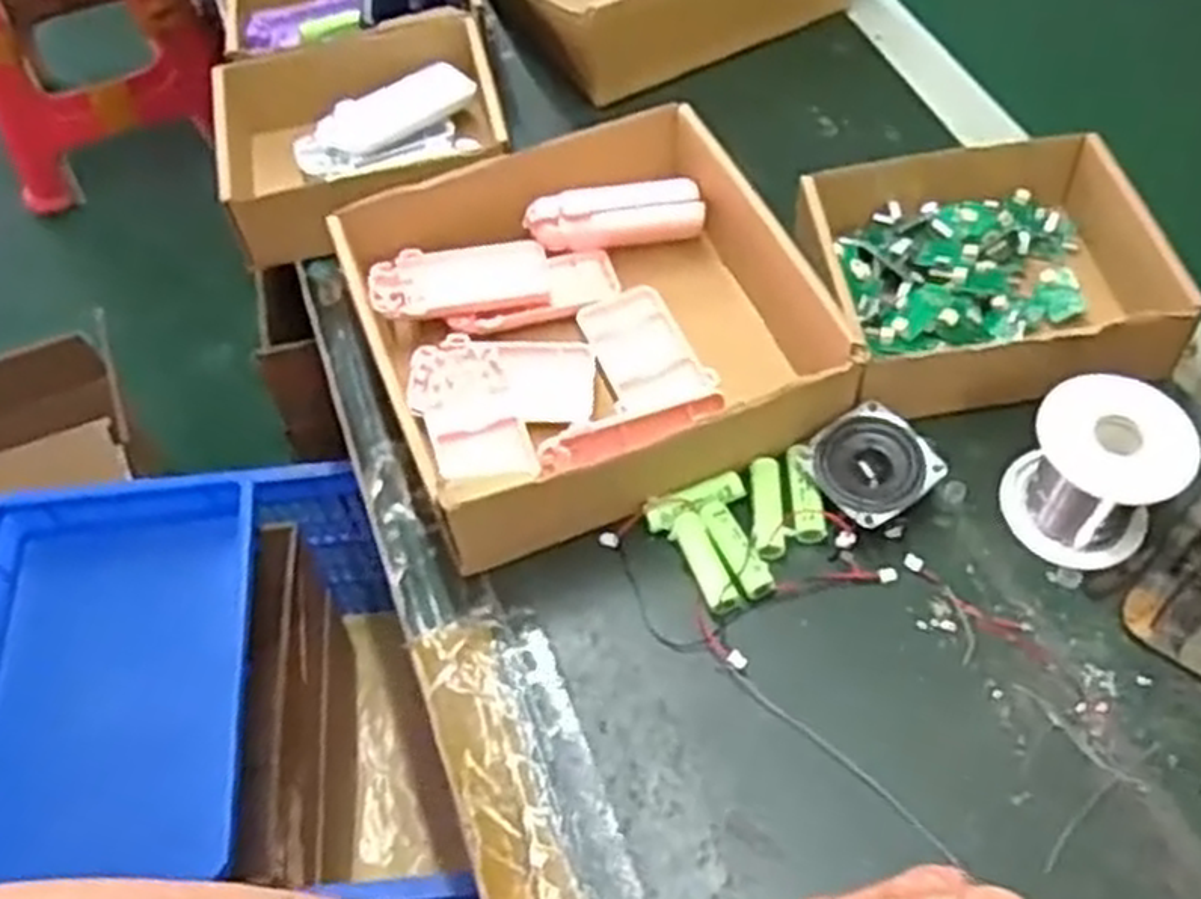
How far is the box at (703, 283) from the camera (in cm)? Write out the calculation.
Edge pixels: (392, 411), (799, 249)
Real size ≈ 22.8 cm
Size in pixels = sqrt((799 - 392)^2 + (411 - 249)^2) = 438 px
Focal length ≈ 1090 px
Depth = focal length * real size / size in pixels = 1090 * 22.8 / 438 = 56.7 cm
